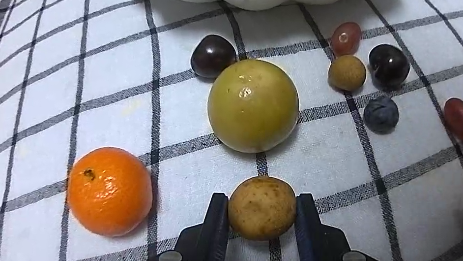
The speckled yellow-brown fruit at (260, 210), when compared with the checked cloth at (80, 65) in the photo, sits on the right.
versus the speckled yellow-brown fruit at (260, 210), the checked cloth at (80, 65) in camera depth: farther
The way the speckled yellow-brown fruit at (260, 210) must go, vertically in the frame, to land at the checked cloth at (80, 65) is up.
